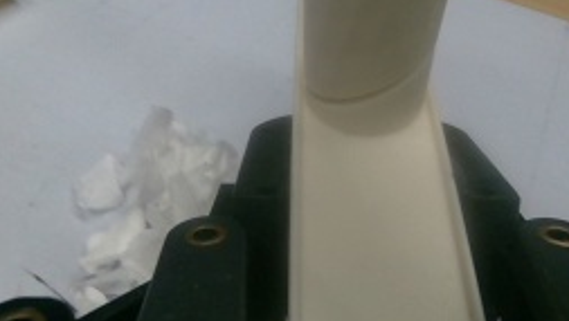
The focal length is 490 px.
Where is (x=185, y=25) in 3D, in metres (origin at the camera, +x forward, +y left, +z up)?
(0.265, 0.053, 0.073)

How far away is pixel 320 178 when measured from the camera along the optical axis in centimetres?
8.5

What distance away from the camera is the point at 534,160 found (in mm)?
214

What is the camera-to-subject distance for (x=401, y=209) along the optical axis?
7.9cm

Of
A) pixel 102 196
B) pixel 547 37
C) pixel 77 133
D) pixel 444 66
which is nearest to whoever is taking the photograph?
pixel 102 196

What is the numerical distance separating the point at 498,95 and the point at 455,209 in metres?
0.190

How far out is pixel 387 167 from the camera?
0.279ft

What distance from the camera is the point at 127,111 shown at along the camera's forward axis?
0.717 ft

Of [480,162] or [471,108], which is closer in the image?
[480,162]

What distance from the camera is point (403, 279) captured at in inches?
2.82

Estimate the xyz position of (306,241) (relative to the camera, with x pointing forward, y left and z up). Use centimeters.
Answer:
(7.7, -0.4, -1.3)

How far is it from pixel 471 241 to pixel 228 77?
18.0cm

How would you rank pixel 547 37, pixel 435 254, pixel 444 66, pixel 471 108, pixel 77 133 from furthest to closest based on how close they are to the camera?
1. pixel 547 37
2. pixel 444 66
3. pixel 471 108
4. pixel 77 133
5. pixel 435 254

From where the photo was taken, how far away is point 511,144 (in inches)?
8.67

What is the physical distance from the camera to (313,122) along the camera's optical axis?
0.093m

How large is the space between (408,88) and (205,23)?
7.89 inches

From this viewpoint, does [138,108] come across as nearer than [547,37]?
Yes

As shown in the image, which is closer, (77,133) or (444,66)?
(77,133)

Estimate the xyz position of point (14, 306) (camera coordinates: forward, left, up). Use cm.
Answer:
(6.4, 3.4, -1.8)

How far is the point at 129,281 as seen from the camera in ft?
0.541

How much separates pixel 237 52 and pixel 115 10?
0.248 ft

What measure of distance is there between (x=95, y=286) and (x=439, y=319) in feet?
0.419

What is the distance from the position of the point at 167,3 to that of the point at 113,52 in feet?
0.172
